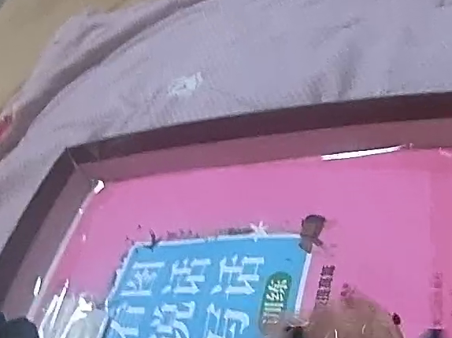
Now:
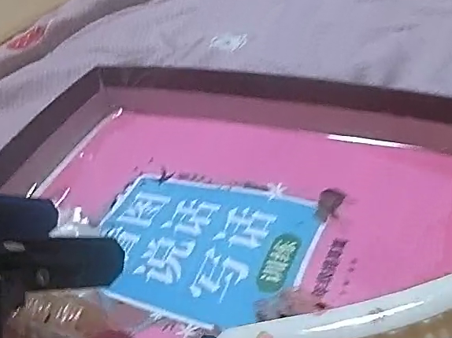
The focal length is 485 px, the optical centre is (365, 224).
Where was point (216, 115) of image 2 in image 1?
[189, 165]
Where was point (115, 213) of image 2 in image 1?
[117, 289]
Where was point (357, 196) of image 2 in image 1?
[336, 216]
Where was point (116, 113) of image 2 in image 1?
[97, 187]
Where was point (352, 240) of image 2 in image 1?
[339, 264]
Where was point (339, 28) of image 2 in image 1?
[288, 41]
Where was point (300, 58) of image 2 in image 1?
[256, 84]
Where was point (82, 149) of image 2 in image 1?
[74, 231]
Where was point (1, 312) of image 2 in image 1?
moved
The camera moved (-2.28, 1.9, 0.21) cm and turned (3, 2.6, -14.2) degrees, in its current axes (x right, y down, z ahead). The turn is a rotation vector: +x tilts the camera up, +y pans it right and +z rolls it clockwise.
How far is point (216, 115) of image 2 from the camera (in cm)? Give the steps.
Match in image 1: (189, 165)
Lens distortion: too large to triangulate
Depth ≈ 30.3 cm
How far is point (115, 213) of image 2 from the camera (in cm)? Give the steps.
Match in image 1: (117, 289)
Lens distortion: too large to triangulate
Depth ≈ 24.7 cm
